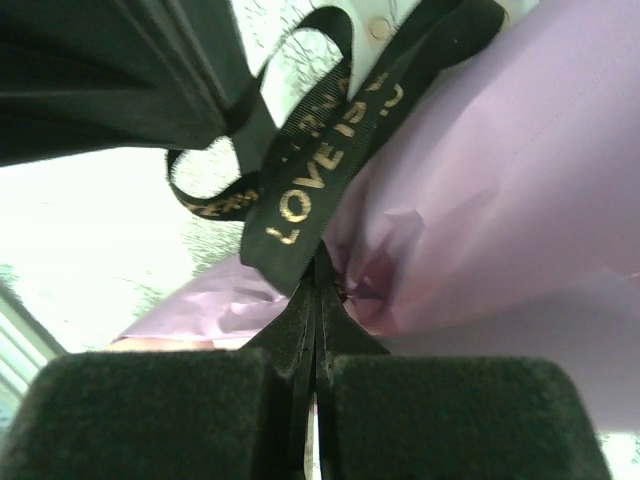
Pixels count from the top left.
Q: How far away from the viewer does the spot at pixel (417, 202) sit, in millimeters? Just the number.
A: 127
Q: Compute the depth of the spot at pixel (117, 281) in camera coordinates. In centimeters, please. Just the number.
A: 25.9
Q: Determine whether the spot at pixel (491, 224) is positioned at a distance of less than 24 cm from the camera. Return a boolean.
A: True
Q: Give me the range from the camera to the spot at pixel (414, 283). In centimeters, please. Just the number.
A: 13.6
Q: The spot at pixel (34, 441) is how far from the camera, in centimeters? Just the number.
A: 3.0
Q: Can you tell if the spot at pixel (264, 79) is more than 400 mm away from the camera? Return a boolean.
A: False
